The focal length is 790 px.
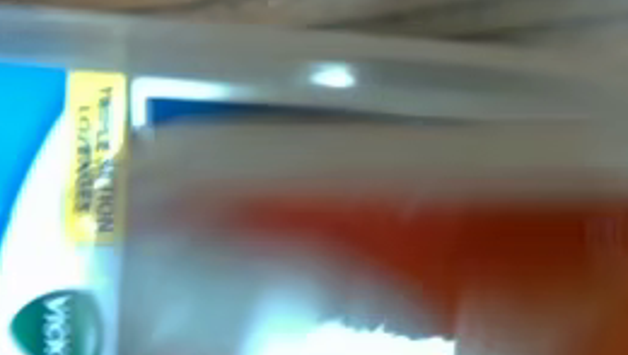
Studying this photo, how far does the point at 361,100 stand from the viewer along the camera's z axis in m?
0.176

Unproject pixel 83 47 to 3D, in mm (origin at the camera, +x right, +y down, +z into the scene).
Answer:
(-54, -30, 187)

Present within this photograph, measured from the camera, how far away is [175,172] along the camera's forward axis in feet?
0.446

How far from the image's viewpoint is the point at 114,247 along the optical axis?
14.9 cm

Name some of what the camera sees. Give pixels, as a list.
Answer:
- blurred packet (419,348)

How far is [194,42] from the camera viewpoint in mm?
181

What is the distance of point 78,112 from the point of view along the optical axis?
14.8 cm

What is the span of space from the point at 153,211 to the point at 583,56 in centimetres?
9.4

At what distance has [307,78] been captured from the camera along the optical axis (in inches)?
6.98

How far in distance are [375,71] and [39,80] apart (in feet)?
0.228

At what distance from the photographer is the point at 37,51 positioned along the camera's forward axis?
0.621 ft

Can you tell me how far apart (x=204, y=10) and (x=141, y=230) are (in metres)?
0.062

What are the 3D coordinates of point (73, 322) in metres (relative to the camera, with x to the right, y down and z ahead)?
(-0.047, 0.029, 0.154)

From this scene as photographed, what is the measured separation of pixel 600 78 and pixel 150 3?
0.100 meters

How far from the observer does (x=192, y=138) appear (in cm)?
13.7
